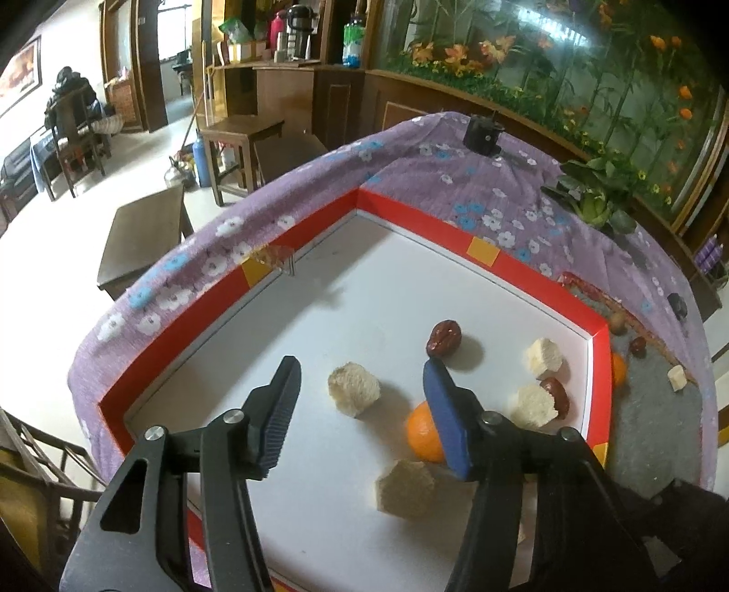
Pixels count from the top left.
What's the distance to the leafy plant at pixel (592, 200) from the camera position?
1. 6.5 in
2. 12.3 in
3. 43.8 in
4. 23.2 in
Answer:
2. 12.3 in
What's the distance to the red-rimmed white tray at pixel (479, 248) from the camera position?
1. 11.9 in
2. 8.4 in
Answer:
2. 8.4 in
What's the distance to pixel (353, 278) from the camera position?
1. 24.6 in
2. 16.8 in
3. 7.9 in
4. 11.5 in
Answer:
3. 7.9 in
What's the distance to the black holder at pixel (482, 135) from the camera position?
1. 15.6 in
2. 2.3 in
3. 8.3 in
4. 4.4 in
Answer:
1. 15.6 in
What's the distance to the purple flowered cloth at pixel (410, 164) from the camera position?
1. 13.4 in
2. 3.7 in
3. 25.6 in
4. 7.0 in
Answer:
1. 13.4 in
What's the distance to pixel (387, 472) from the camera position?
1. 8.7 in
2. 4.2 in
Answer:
2. 4.2 in
